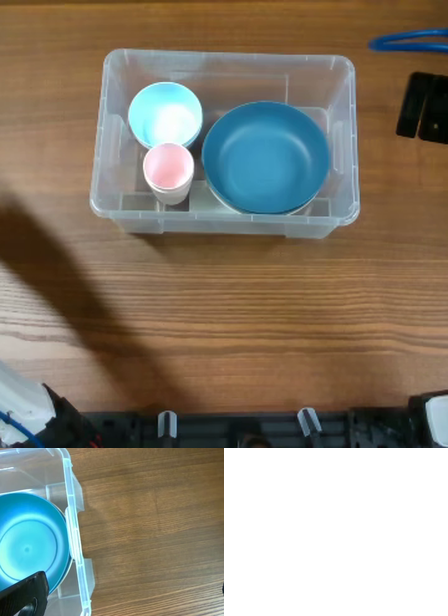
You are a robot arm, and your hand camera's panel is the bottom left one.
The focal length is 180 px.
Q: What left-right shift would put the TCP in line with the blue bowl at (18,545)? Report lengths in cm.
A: Left 24.1 centimeters.
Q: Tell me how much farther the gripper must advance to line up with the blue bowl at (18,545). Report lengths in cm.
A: 22.5 centimeters.
